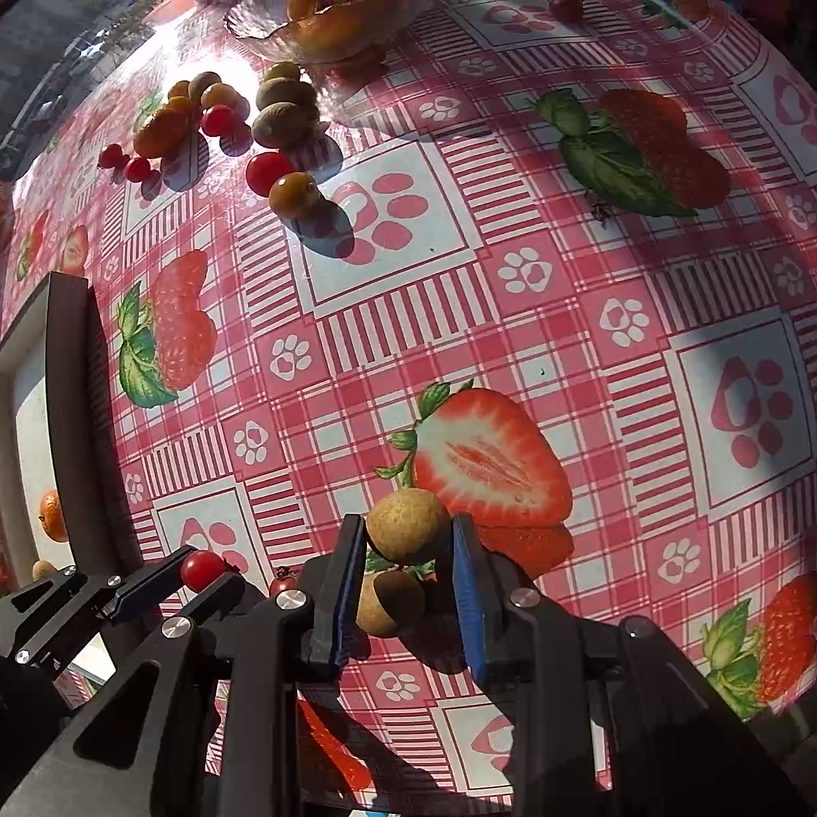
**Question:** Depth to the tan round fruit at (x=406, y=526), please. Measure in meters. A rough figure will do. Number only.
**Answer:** 0.11

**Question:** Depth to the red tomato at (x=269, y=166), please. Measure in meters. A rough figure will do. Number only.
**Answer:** 0.13

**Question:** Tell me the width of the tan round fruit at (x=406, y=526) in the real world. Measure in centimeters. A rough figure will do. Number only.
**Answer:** 2

